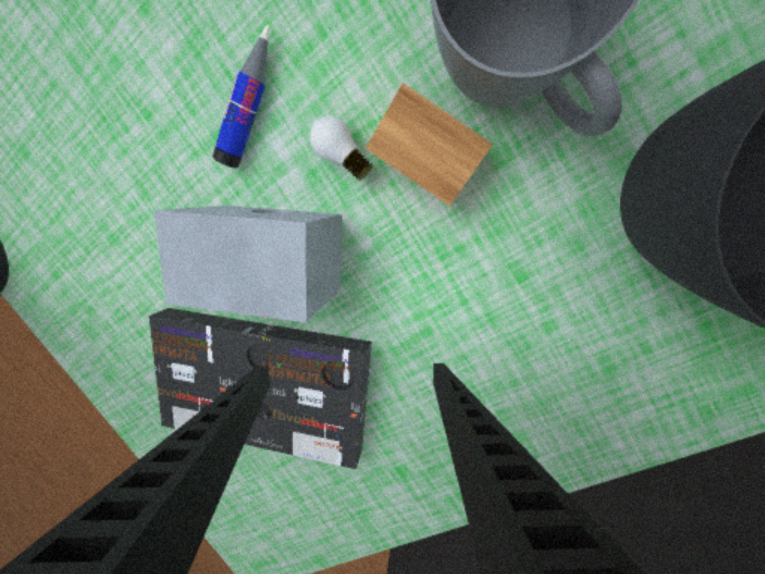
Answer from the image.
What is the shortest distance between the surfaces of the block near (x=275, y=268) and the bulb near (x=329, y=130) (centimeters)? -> 2.7 centimetres
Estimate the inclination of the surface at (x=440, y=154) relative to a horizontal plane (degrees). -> 0°
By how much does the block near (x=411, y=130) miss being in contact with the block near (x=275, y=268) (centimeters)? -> 4.6 centimetres
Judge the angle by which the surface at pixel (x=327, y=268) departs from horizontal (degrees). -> 90°
